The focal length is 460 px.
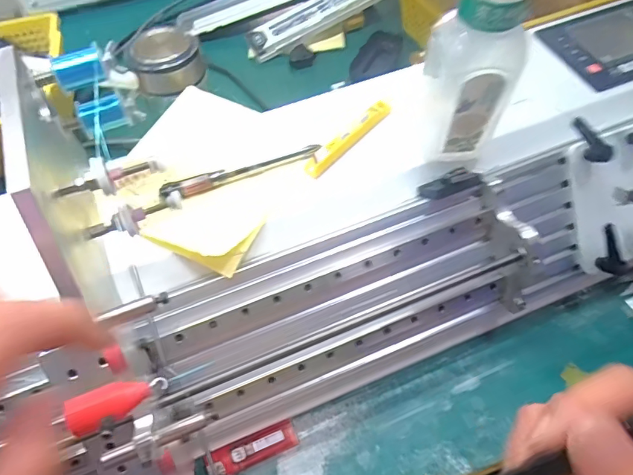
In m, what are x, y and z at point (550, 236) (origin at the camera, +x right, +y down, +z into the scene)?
(0.218, -0.001, 0.433)

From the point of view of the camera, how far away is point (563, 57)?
0.431 meters

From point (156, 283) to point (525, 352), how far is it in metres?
0.328

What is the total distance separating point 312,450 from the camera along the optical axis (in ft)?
1.266

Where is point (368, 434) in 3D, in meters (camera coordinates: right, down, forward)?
(0.044, 0.168, 0.391)

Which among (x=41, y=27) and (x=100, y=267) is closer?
(x=100, y=267)

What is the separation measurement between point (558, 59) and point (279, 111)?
10.51 inches

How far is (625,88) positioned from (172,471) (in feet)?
1.461

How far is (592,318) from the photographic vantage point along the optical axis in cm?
43.5

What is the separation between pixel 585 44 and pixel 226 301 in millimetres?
409

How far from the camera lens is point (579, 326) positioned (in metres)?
0.432

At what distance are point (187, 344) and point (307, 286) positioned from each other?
0.096 m

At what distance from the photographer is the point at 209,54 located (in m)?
0.700

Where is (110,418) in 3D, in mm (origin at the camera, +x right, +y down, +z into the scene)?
(-104, 92, 228)

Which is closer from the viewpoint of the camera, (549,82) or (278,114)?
(278,114)

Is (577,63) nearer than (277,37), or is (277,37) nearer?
(577,63)

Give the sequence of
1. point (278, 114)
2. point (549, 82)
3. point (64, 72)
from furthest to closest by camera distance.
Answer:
1. point (549, 82)
2. point (278, 114)
3. point (64, 72)

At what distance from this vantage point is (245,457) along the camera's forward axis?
0.376 m

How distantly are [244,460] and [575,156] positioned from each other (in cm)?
37.3

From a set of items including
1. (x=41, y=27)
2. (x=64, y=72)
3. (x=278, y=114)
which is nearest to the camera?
(x=64, y=72)

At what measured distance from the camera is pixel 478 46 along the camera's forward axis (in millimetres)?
310

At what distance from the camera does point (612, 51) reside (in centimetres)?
44.2

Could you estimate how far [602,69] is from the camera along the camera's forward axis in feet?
1.396
